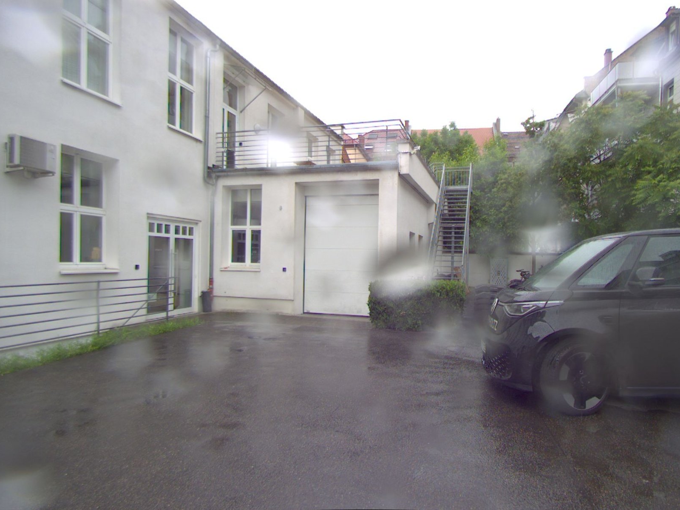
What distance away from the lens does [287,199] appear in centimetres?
1194

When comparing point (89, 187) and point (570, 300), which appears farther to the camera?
point (89, 187)

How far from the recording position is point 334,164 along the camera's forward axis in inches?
448

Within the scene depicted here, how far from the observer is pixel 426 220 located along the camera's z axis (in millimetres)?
16448

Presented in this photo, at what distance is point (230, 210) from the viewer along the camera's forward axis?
13192 millimetres

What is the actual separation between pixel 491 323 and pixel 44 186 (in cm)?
840

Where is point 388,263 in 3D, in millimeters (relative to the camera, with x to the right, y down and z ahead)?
(1285, 211, 10926)

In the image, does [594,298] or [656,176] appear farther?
[656,176]

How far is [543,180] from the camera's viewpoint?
15.4m

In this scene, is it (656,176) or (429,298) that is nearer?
(429,298)

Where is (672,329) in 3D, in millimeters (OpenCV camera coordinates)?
(3256, 696, 3878)

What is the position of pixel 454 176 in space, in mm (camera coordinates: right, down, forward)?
(5948, -3906, 21286)

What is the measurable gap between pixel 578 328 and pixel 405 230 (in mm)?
8535

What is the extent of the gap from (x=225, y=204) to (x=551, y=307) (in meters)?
10.6

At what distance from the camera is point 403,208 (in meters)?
12.2

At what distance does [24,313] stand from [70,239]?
1844 millimetres

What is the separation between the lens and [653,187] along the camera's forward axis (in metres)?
12.1

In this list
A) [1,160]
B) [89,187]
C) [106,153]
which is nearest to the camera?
[1,160]

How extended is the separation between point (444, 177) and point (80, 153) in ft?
53.6

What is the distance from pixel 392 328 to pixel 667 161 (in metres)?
11.0

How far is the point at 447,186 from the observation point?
18.3 meters

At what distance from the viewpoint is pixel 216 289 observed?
500 inches

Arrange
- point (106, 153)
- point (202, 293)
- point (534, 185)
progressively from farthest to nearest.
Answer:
point (534, 185) > point (202, 293) > point (106, 153)
